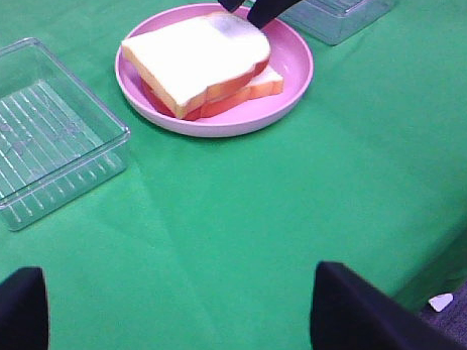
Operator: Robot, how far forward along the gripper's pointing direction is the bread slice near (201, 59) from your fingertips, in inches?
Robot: Roughly 16.4 inches.
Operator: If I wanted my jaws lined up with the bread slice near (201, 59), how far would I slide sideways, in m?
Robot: Close to 0.030 metres right.
